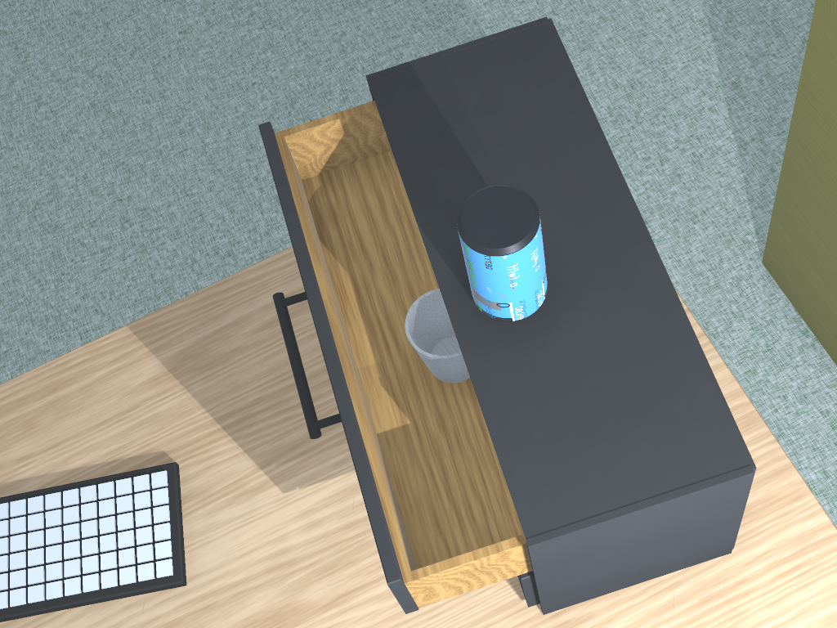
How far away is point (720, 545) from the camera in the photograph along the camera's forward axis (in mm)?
1128

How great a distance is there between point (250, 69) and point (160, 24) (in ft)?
0.786

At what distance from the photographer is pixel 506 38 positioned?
120.5 cm

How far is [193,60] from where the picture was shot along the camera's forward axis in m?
2.416

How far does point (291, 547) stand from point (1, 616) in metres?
0.298

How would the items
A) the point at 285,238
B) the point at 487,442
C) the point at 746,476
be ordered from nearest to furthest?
the point at 746,476, the point at 487,442, the point at 285,238

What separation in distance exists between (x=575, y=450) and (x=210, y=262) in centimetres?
130.9

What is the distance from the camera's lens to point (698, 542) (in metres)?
1.099

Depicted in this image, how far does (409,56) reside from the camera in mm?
2343

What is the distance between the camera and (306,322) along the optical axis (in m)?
1.346

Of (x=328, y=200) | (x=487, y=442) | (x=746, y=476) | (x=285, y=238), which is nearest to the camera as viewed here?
(x=746, y=476)

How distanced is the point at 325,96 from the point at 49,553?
1.281 meters

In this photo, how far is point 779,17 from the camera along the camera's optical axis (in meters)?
2.259

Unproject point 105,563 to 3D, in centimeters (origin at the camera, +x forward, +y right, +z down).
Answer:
(123.2, -31.5, 25.1)

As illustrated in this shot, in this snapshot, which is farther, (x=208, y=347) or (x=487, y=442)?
(x=208, y=347)

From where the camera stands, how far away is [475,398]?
3.766 feet

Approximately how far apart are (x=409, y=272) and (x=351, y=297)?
63mm

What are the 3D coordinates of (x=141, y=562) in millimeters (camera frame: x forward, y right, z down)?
(1230, -277, 250)

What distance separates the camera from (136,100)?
2.390 meters

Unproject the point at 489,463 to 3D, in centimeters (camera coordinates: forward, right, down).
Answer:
(111.6, 6.4, 13.6)

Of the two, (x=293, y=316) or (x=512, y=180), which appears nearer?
(x=512, y=180)

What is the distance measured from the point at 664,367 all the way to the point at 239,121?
1474mm
